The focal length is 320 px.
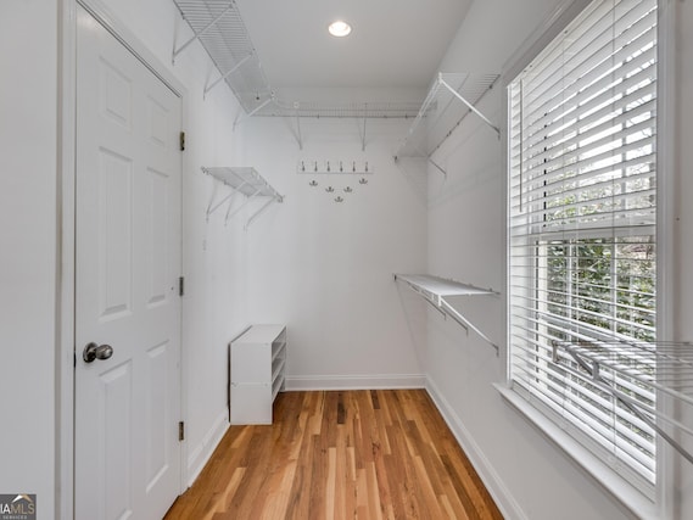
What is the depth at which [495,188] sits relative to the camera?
168 centimetres

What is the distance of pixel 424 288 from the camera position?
2017 mm

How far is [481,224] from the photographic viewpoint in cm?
186

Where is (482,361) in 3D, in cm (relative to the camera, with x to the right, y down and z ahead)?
(78, 58, 183)

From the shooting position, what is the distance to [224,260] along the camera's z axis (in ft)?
7.89

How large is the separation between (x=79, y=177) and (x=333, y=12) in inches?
71.3

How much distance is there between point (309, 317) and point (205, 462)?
137cm

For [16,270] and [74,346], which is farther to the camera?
[74,346]

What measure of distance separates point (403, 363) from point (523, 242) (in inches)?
76.1

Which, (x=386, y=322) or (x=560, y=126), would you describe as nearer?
(x=560, y=126)

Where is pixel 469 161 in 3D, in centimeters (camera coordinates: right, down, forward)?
(78, -62, 202)

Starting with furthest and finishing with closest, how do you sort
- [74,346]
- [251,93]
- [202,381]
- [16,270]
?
[251,93], [202,381], [74,346], [16,270]

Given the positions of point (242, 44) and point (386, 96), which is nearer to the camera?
point (242, 44)

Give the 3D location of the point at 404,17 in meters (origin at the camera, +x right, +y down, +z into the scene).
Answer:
(0.38, -1.57, 2.09)

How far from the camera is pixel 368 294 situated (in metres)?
3.05

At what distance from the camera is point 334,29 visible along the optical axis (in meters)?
2.20

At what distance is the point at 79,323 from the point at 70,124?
648mm

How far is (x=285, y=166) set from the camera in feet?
9.86

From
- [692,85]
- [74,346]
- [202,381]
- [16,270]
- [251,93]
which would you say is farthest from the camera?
[251,93]

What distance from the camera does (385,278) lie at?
10.0 feet

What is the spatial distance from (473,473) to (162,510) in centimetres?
165

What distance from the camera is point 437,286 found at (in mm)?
2061

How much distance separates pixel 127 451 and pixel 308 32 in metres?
2.62
